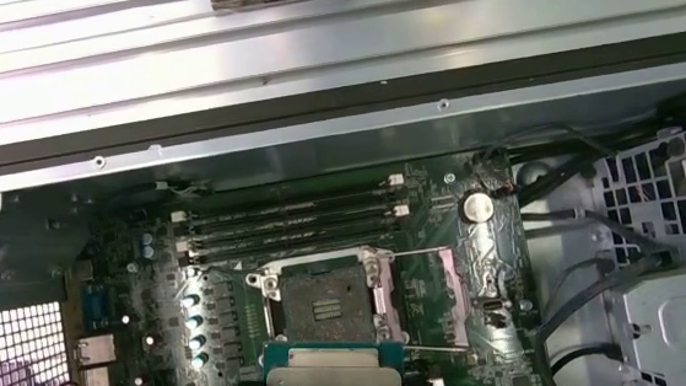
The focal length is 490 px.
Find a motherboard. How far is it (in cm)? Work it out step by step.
Pixel: (406, 252)
Endpoints: (85, 325), (534, 301)
Apparent size = √((534 − 85)² + (325 − 301)²) = 450 px
True size ≈ 30.2 cm
Distance = focal length × true size ÷ apparent size = 490 × 30.2 ÷ 450 = 32.9 cm
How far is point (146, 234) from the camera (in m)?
0.331
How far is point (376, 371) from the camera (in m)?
0.154
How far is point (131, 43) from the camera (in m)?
0.375
